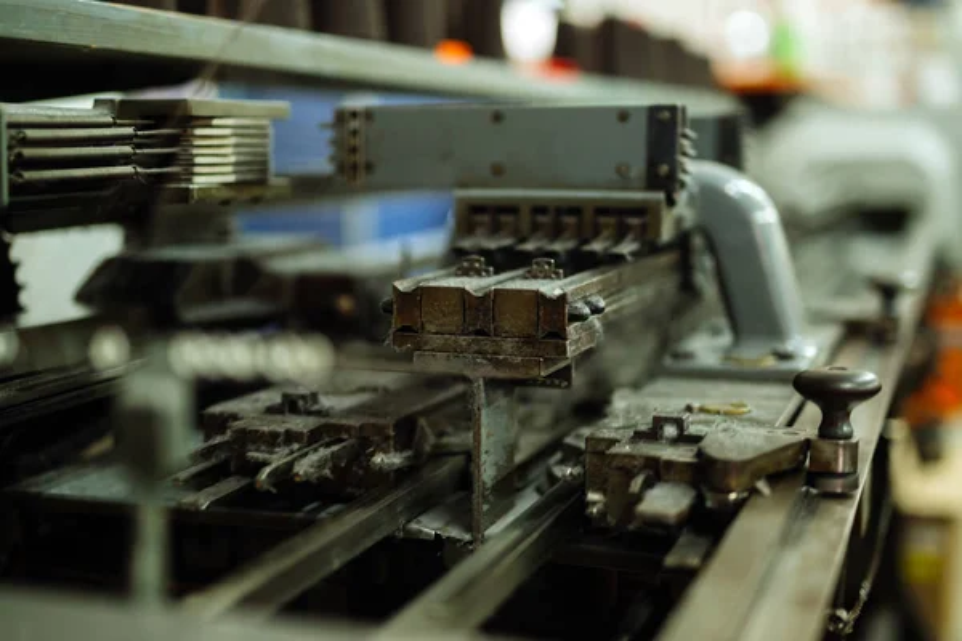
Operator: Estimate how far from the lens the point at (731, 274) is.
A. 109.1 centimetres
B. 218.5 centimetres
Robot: A. 109.1 centimetres
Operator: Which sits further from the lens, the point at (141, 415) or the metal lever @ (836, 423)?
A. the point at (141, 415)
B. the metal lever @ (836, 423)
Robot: B. the metal lever @ (836, 423)
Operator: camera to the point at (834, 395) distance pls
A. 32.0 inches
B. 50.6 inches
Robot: A. 32.0 inches
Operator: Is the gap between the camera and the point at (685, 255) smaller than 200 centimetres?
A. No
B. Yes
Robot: B. Yes
